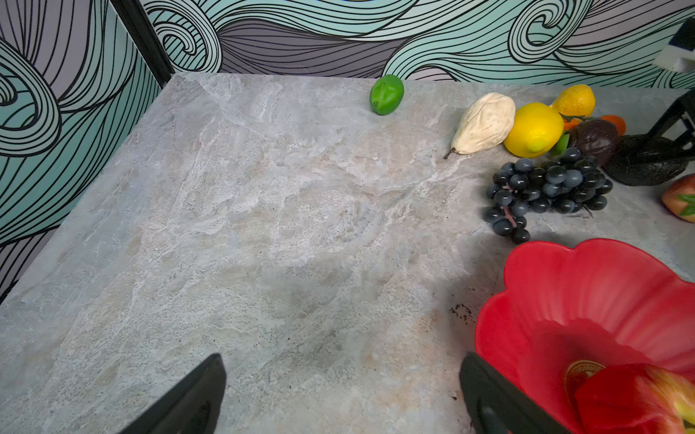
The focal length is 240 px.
How far is the lemon located at (539, 125) from where the picture was taken? Use a full sentence. -> From the lens, the lemon located at (539, 125) is about 34.3 cm away.
How close are the fingertips to the red bowl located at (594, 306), distance-wise? Use a full sentence. -> From the fingertips, the distance to the red bowl comes to 29.0 cm.
Which way is the lemon located at (539, 125) from the fingertips, left or right, and how far? Use a full sentence. -> In the left-right direction, the lemon located at (539, 125) is displaced from the claw by 27.8 cm right.
